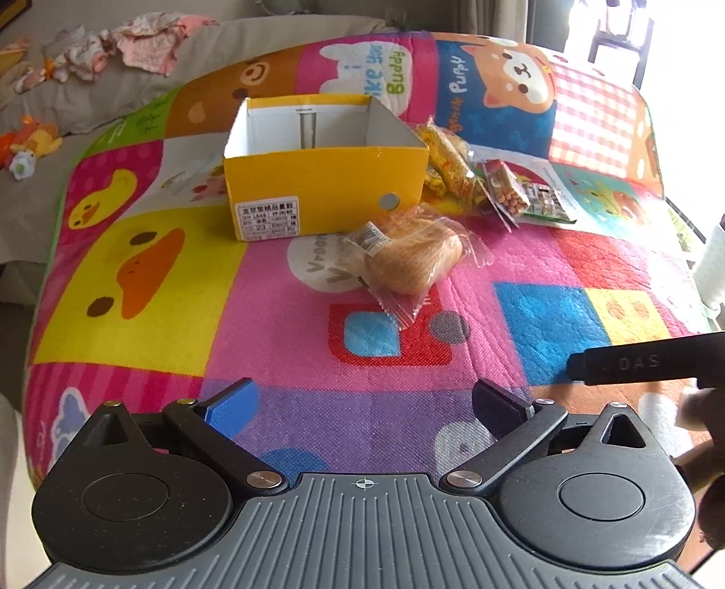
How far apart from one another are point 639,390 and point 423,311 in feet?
0.493

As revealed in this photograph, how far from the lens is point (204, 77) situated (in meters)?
0.391

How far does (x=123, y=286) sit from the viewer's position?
0.681ft

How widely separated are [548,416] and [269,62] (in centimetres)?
52.8

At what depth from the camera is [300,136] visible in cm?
35.0

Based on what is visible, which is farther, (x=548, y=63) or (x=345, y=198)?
(x=548, y=63)

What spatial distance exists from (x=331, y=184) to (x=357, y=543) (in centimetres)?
21.7

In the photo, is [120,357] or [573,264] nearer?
[120,357]

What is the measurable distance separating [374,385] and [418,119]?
0.414 m

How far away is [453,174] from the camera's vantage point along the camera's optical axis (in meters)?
0.274

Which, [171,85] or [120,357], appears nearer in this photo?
[120,357]

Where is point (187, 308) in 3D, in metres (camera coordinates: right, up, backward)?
(-0.116, -0.004, -0.197)

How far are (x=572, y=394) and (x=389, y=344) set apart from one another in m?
0.110

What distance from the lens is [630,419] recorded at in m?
0.072

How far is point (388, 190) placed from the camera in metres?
0.232

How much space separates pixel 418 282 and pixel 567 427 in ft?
0.383

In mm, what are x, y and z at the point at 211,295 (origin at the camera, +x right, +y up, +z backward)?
(-102, 4, -206)

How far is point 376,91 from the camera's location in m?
0.413

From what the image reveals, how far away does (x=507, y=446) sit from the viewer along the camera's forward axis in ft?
0.229

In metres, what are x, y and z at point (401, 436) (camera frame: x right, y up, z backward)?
(0.016, -0.063, -0.149)

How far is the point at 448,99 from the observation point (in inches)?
16.76

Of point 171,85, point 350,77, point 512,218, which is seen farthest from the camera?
point 171,85

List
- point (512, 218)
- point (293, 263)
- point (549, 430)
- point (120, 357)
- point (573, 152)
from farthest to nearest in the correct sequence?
point (573, 152) → point (512, 218) → point (293, 263) → point (120, 357) → point (549, 430)
